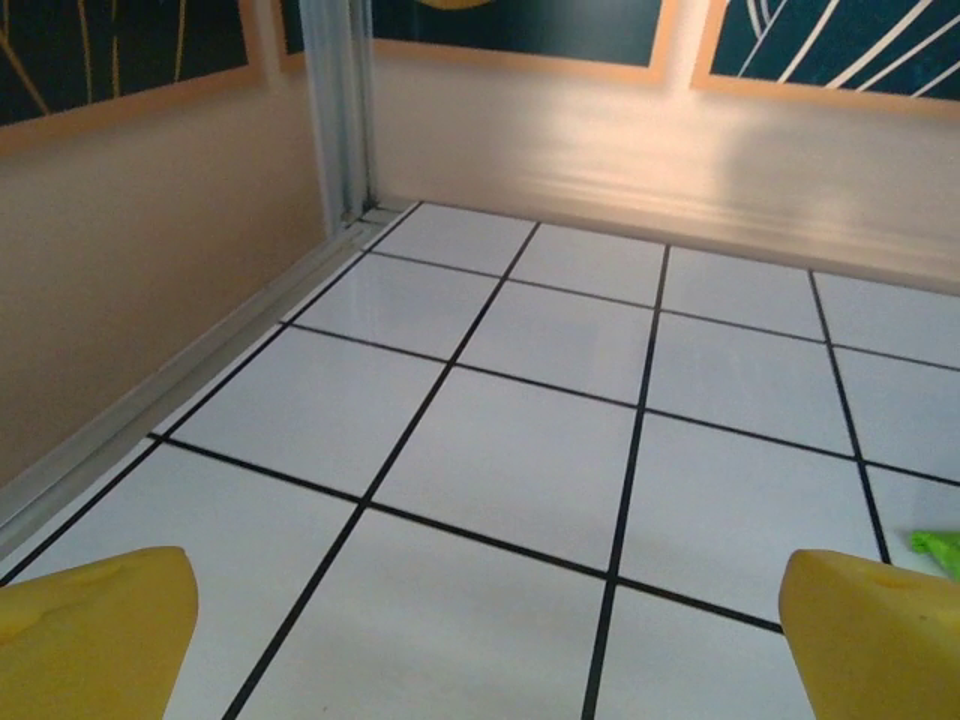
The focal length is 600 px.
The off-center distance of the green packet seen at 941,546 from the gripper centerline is 173 millimeters to the right.
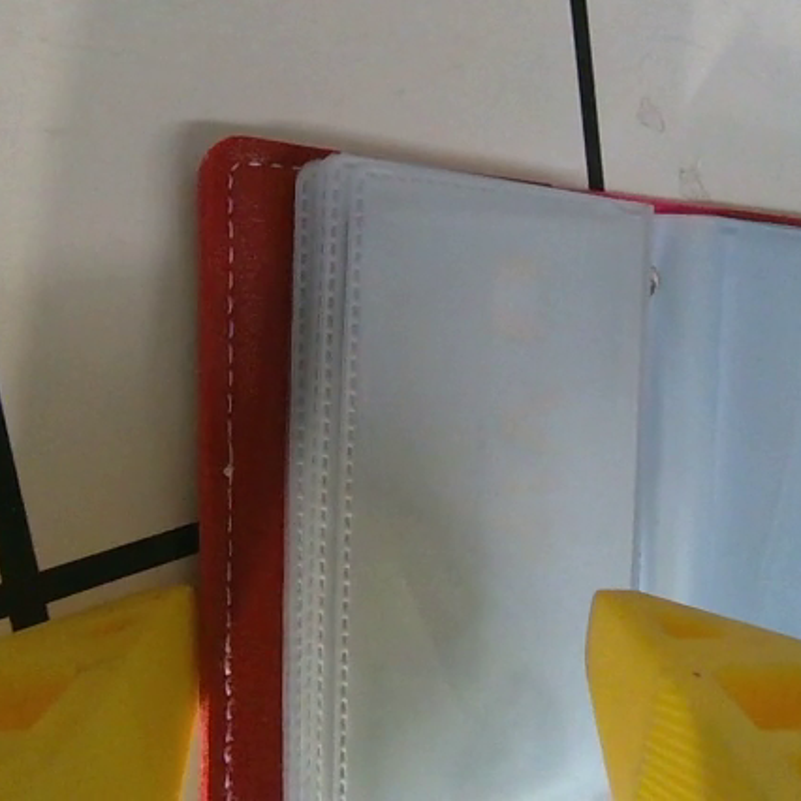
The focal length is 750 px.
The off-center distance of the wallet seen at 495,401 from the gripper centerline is 14 millimeters to the right.
